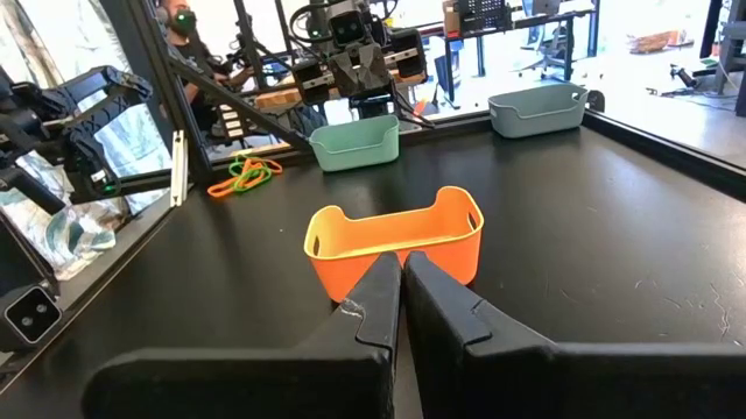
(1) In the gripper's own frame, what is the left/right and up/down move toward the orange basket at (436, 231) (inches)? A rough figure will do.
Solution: Aligning the claw with the orange basket at (436, 231) in the end effector's frame takes 2 inches right and 4 inches down.
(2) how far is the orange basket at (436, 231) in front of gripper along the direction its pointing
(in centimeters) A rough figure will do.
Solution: It's 26 centimeters.
